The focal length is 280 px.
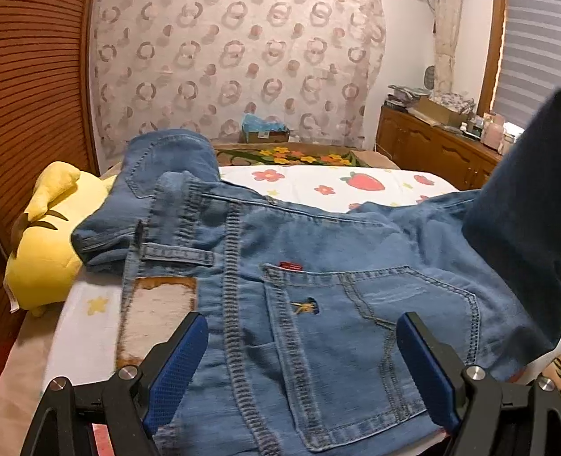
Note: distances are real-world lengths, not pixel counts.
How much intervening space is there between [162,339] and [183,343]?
78mm

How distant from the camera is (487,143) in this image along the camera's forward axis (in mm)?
1303

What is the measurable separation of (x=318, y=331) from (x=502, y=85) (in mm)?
2137

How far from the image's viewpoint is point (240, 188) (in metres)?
0.235

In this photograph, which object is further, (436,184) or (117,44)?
(117,44)

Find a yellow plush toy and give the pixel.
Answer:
[40,250]

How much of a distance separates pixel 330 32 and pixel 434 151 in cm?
114.8

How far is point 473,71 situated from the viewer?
4.706 ft

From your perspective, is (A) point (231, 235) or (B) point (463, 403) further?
(A) point (231, 235)

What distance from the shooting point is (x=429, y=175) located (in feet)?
1.833

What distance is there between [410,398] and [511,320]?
0.369 ft

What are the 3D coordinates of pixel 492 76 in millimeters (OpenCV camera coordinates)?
(1447, -1118, 1295)

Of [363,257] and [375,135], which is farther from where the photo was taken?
[375,135]

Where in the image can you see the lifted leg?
(527, 214)

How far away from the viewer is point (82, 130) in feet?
2.865

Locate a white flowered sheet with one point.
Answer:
(330,183)

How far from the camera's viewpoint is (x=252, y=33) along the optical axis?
1.580m

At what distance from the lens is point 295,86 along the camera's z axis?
6.065ft

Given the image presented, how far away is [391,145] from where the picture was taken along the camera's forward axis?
1979 mm

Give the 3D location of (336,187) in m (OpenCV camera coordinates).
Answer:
(0.090, -0.067, 0.443)

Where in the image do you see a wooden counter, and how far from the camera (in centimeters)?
(442, 147), 145.4 centimeters
